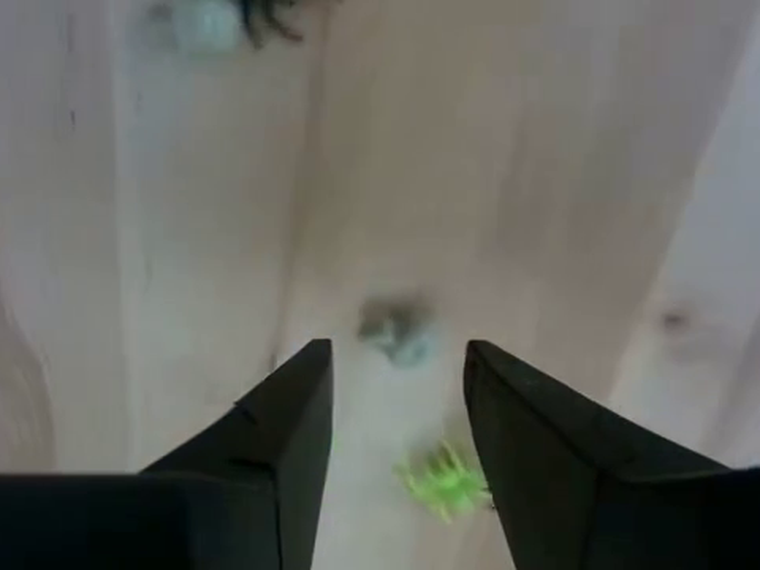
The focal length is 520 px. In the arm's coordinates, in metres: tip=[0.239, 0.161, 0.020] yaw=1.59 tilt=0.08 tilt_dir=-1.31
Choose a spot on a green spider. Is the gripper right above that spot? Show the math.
Green spider: at (445, 483)
Where the gripper would land: (410, 317)
Offset right in the picture ≈ 0.012 m
Offset up in the picture ≈ -0.055 m
Picture right, in the arm's axes = (cos(yaw), sin(yaw)) = (cos(1.59), sin(1.59)) = (-0.019, 1.000)
Picture up, in the arm's axes = (-sin(yaw), cos(yaw)) = (-1.000, -0.019)
Move = offset right × picture right + offset up × picture up = 0.012 × (-0.019, 1.000) + (-0.055) × (-1.000, -0.019) = (0.055, 0.013) m
Target = tip + move = (0.239, 0.161) + (0.055, 0.013) = (0.294, 0.174) m
Distance to move = √(0.055² + 0.013²) = 0.057 m
Lined up (within 0.02 m)? 0.057 ≥ 0.02, so no
